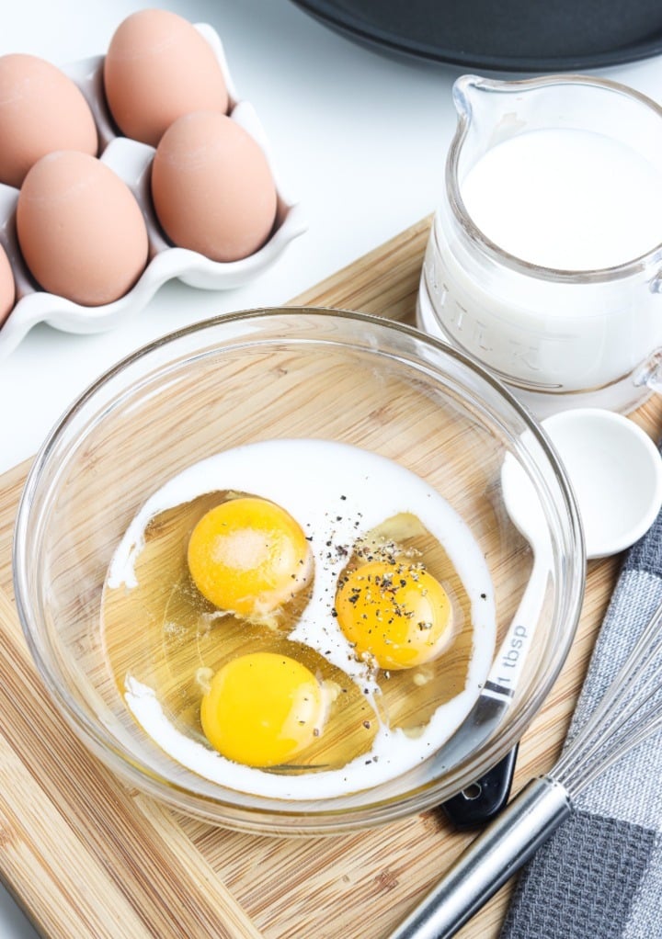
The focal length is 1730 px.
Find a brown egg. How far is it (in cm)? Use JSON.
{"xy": [80, 229], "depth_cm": 56.5}
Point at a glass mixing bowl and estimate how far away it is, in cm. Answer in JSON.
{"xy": [291, 401], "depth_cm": 58.1}
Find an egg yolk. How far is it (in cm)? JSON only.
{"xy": [249, 556], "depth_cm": 54.8}
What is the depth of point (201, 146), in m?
0.575
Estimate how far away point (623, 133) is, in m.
0.559
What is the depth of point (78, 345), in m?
0.605
